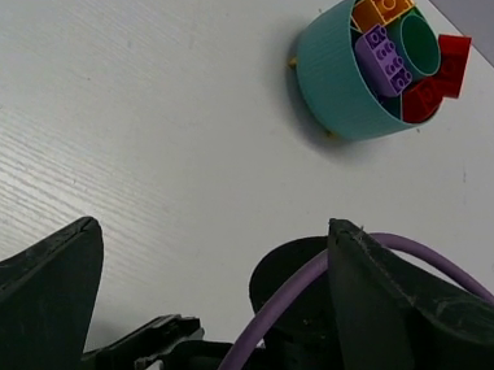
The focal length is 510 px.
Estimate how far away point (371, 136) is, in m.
0.530
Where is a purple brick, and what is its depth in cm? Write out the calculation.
Position in the image: (384, 70)
Opposite edges: (363, 35), (397, 95)
Span in the image = sqrt((397 - 363)^2 + (95 - 35)^2) = 69 px
Actual span ≈ 6.3 cm
Depth = focal length * actual span / span in the image = 510 * 6.3 / 69 = 46.6 cm
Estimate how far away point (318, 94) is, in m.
0.512
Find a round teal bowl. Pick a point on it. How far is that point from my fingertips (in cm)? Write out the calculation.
Where the fingertips would meet: at (213, 229), depth ≈ 14.9 cm
Round teal bowl: at (340, 101), depth ≈ 49.6 cm
Forward = object depth - fingertip depth = 49.6 - 14.9 = 34.7 cm
Right of the fingertips ≈ 11.1 cm
Down from the fingertips ≈ -8.5 cm
Total distance = sqrt(forward^2 + right^2 + down^2) = sqrt(34.7^2 + 11.1^2 + (-8.5)^2) = 37.4 cm
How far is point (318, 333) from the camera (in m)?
0.210
